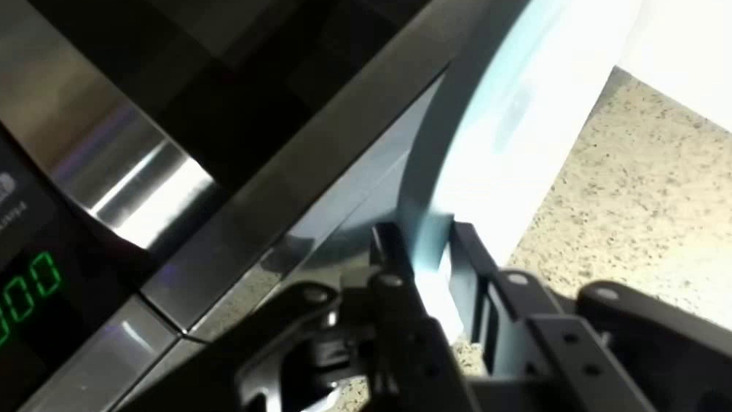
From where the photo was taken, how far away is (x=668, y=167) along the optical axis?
1.750 feet

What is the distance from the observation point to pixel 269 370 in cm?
9.9

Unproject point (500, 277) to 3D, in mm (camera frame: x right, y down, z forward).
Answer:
(33, 18, 133)

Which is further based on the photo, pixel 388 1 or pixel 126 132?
pixel 388 1

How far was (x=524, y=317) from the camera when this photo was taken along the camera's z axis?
11.1 centimetres

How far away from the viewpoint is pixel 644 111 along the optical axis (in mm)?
555

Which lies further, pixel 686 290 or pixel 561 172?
pixel 561 172

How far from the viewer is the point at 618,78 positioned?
56.9 cm

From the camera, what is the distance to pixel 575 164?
1.782 ft

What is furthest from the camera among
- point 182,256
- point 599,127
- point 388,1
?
point 599,127

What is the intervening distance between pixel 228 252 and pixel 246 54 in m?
0.077

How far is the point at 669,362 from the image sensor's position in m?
0.110

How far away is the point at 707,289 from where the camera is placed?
49.0 cm

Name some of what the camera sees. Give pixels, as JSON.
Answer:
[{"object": "tilted clear lid", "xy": [501, 156]}]

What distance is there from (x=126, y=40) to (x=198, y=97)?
4.4cm

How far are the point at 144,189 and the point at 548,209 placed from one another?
1.484 ft

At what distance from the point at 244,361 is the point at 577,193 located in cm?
49.4

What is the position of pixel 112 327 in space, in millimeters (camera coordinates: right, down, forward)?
(-79, 38, 162)
